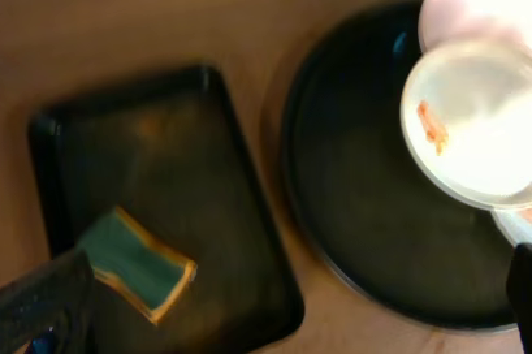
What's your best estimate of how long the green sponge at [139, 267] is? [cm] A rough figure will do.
10 centimetres
